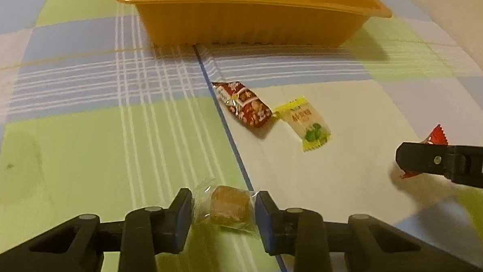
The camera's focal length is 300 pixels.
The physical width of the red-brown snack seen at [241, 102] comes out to 0.023m.
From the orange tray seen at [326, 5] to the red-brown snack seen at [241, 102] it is 0.125m.
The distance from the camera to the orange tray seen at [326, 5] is 0.248m.
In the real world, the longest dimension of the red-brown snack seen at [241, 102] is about 0.045m.
